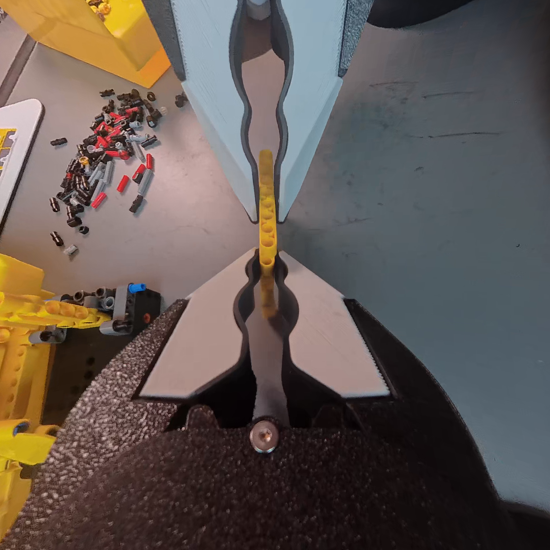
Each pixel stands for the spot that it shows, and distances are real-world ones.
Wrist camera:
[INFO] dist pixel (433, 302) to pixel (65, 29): 41.7 cm
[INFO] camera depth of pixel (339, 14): 9.3 cm
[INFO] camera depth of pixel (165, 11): 9.1 cm
